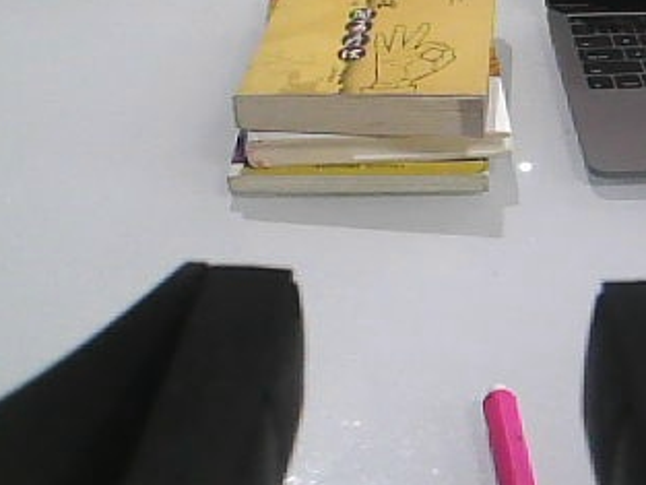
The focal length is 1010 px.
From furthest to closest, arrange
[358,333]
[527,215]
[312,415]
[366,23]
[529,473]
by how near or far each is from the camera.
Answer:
[366,23] > [527,215] > [358,333] > [312,415] > [529,473]

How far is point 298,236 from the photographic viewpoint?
582 millimetres

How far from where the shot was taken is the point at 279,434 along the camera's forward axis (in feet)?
0.349

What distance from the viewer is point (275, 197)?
611 mm

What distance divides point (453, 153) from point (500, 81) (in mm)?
71

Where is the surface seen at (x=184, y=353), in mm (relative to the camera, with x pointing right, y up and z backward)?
(-13, -10, -101)

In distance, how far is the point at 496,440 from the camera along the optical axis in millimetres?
448

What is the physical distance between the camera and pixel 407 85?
0.570 meters

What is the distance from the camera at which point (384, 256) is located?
563 millimetres

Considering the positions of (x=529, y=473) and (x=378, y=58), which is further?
(x=378, y=58)

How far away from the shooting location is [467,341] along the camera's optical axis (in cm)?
51.1

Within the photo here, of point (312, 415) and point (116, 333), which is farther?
point (312, 415)

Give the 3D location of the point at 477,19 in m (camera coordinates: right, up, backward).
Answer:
(0.096, 0.139, -0.620)

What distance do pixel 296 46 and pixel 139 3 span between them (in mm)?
243

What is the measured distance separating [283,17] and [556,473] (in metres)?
0.343

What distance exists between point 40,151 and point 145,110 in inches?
2.81

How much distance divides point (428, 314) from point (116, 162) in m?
0.236

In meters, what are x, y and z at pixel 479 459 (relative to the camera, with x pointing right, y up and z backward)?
(0.070, -0.095, -0.458)

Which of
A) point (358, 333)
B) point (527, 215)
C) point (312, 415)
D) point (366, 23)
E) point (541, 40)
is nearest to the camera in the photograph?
point (312, 415)

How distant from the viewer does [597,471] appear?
0.362 ft

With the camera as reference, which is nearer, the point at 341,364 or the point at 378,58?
the point at 341,364

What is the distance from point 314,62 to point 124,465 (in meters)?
0.529

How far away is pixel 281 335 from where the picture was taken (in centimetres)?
10.5
